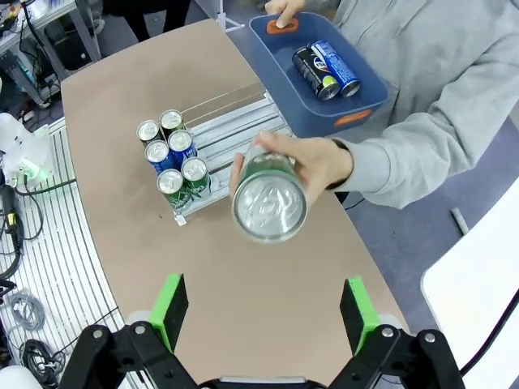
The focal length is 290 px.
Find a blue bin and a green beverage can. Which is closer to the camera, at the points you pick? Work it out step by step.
Blue bin: pixel (310, 117), depth ≈ 45.4 cm
Green beverage can: pixel (170, 181), depth ≈ 55.6 cm
Compare the depths: 45.4 < 55.6
Closer to the camera: blue bin
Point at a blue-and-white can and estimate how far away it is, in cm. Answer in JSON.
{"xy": [350, 84], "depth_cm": 52.5}
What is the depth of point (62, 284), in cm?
72.3
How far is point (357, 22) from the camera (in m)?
0.503
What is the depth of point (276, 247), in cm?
67.1
